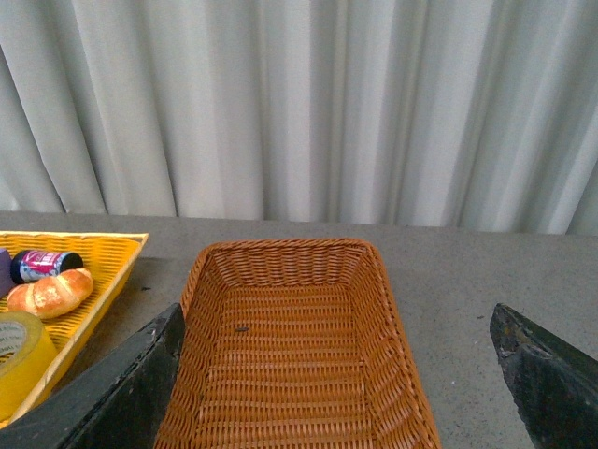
Input: Find the tabletop. Give the pixel, then the depth in cm.
Output: <467, 271>, 58.6 cm
Input: Work out how far the pale pleated curtain at <328, 104> is from the camera's viewpoint.
Output: approximately 63.7 cm
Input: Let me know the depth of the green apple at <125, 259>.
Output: not in frame
